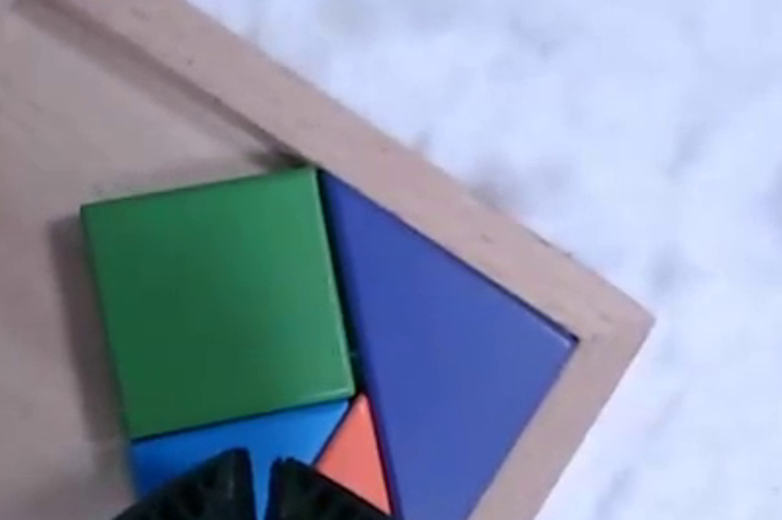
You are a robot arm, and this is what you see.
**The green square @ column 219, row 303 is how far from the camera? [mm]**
132mm

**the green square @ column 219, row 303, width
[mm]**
35mm

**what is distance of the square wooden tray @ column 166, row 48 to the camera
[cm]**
13.4cm

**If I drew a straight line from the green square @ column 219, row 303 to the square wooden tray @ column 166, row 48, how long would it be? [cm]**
3.9cm

